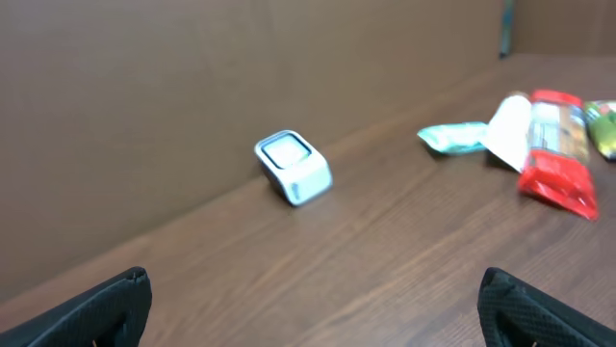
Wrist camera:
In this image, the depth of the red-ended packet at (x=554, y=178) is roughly 39.0 cm.
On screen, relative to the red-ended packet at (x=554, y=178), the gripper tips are lower.
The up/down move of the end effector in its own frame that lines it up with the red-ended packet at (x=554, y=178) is 10.5 cm down.
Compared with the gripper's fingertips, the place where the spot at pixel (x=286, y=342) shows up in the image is lower.
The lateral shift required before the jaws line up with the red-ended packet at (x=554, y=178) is 31.0 cm to the right.
